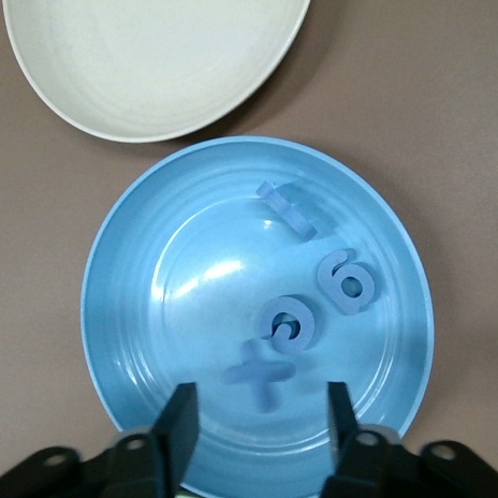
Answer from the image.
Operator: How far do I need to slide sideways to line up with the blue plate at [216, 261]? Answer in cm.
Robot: 3.2 centimeters left
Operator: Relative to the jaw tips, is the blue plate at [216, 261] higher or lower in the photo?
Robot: higher
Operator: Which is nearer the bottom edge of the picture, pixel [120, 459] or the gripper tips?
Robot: pixel [120, 459]
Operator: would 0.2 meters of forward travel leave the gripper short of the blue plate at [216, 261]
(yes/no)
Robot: no
